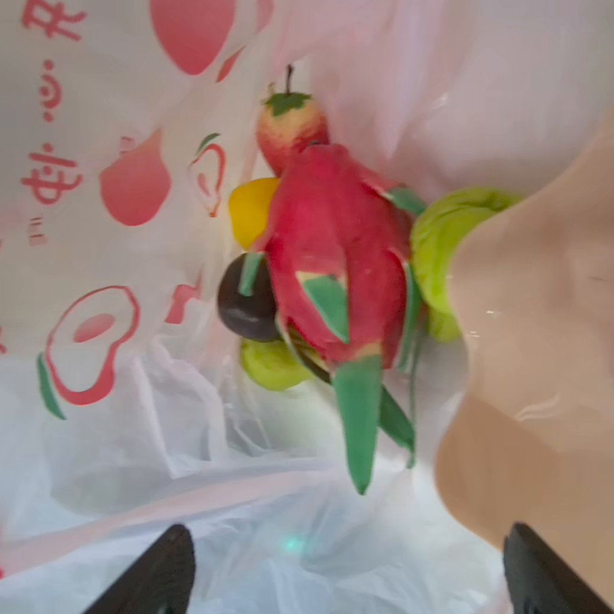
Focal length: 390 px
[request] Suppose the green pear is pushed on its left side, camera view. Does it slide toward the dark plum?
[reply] no
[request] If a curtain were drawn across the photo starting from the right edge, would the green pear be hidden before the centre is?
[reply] yes
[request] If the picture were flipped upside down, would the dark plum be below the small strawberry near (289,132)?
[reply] no
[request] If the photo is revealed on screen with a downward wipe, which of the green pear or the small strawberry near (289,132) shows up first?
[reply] the small strawberry
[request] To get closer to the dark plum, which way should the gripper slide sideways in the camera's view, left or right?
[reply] left
